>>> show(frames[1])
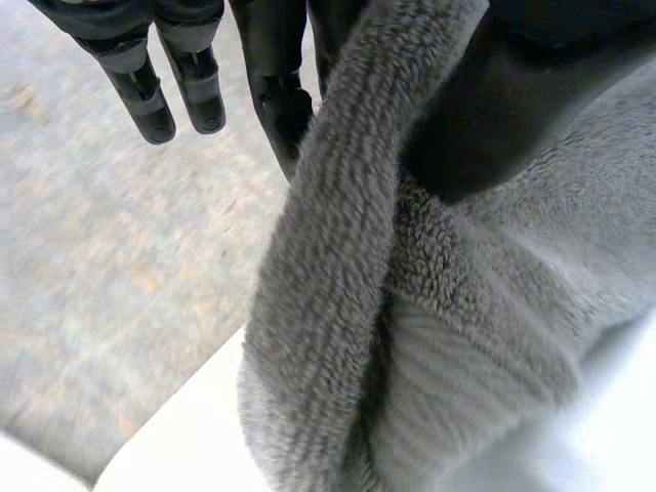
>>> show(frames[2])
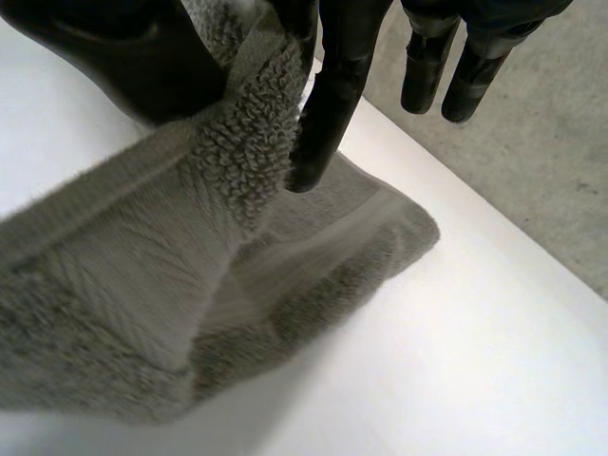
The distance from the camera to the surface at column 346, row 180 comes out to 35.6 cm.
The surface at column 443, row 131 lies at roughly 64.7 cm from the camera.
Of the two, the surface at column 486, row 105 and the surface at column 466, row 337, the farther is the surface at column 486, row 105.
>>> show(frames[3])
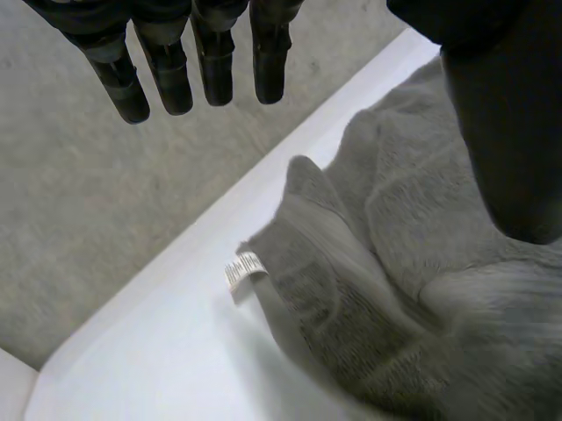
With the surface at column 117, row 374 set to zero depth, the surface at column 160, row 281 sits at 15.2 cm.
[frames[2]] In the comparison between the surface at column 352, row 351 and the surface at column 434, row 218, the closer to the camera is the surface at column 352, row 351.
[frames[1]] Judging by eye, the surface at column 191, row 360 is 59.9 cm from the camera.
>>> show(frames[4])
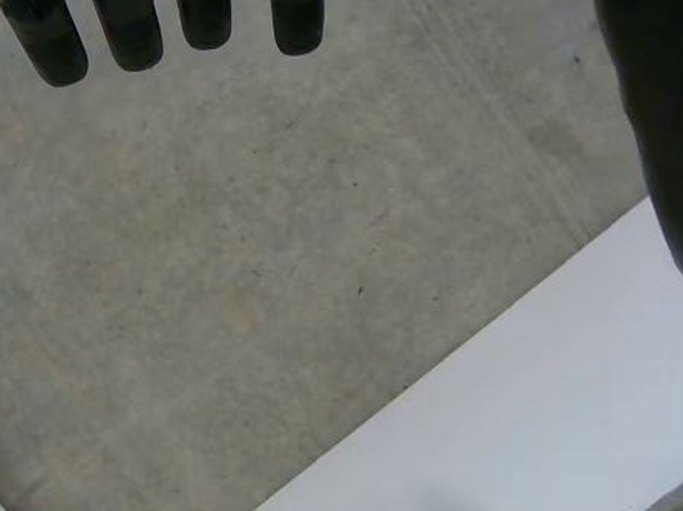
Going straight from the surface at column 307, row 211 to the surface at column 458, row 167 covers 15.1 cm.
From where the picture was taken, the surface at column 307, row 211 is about 55.1 cm away.
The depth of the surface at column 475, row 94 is 57.7 cm.
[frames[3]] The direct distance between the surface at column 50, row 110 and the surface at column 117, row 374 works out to 42.9 cm.
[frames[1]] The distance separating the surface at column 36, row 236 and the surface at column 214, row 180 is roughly 23.6 cm.
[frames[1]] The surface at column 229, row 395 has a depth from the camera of 46.1 cm.
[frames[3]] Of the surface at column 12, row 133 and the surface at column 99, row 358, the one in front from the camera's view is the surface at column 99, row 358.
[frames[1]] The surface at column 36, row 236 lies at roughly 51.1 cm from the camera.
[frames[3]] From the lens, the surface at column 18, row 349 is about 57.0 cm away.
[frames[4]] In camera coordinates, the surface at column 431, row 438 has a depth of 44.2 cm.
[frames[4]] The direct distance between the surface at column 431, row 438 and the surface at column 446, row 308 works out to 16.0 cm.
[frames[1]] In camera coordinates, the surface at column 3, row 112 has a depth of 48.4 cm.
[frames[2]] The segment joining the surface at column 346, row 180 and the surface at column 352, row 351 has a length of 17.8 cm.
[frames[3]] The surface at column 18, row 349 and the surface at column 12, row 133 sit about 35.5 cm from each other.
